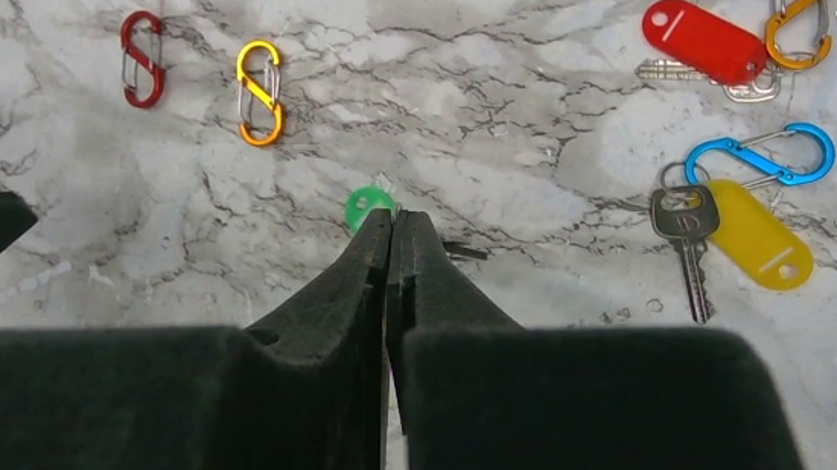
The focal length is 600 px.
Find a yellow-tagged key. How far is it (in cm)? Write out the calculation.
Location: (751, 236)
Edge pixels: (716, 203), (802, 283)
Span in the image = √((802 − 716)² + (283 − 203)²) = 117 px
True span ≈ 4.1 cm
Depth = focal length × true span ÷ span in the image = 600 × 4.1 ÷ 117 = 21.0 cm
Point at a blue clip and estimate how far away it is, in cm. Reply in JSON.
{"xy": [784, 175], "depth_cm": 21.9}
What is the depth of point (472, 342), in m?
0.03
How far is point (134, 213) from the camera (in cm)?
29.7
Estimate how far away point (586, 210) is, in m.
0.24
